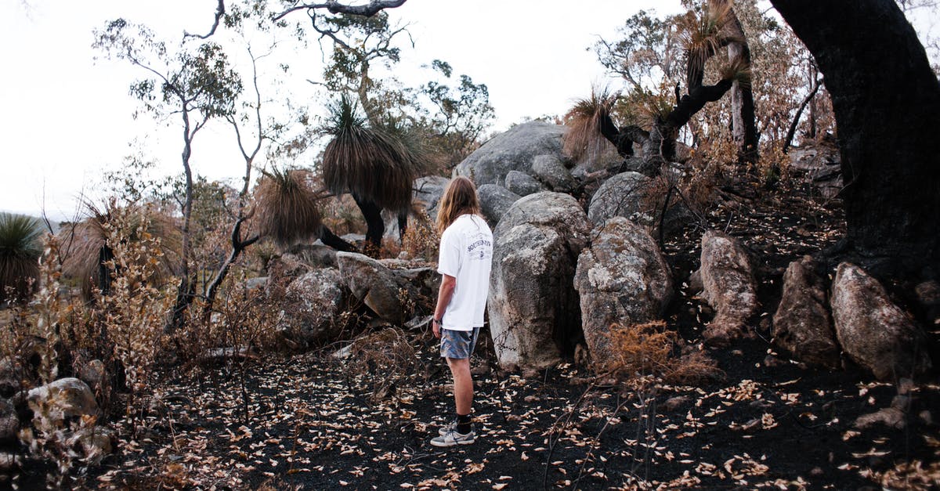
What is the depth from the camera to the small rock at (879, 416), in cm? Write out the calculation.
Edges: (854, 422), (905, 422)
Real size across the view ≈ 25.1 cm
Size in the image = 905 − 854 = 51 px
Focal length ≈ 610 px
Distance = focal length × real size ÷ size in the image = 610 × 25.1 ÷ 51 = 300.2 cm
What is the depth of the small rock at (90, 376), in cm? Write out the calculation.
Edges: (93, 359), (93, 389)
Real size across the view ≈ 22.6 cm
Size in the image = 389 − 359 = 30 px
Distance = focal length × real size ÷ size in the image = 610 × 22.6 ÷ 30 = 459.5 cm
